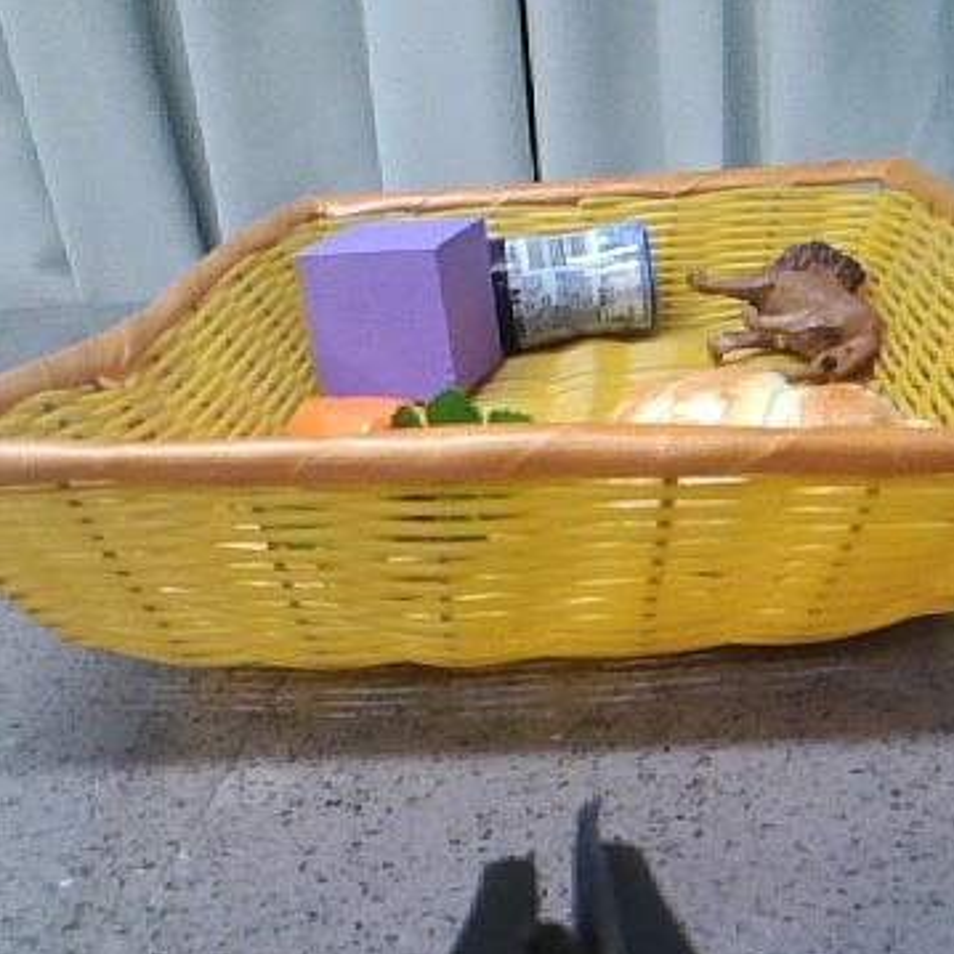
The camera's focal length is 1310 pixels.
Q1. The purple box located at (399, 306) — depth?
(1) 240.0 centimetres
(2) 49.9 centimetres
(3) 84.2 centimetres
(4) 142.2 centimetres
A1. (2) 49.9 centimetres

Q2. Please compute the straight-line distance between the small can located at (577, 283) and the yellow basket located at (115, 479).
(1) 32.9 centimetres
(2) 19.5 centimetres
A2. (1) 32.9 centimetres

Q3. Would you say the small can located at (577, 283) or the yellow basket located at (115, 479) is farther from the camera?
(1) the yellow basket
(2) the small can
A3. (2) the small can

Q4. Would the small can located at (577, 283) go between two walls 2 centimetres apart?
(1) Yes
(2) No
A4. (2) No

